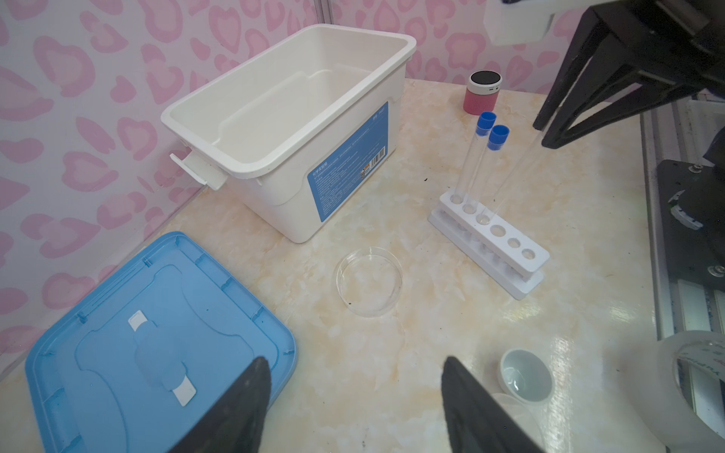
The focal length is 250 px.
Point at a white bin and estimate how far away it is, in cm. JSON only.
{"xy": [282, 196], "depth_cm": 31.0}
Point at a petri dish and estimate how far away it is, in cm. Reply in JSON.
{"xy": [368, 280], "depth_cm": 35.6}
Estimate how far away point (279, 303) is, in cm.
35.5
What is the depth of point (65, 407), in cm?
31.1
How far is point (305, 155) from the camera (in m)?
0.30
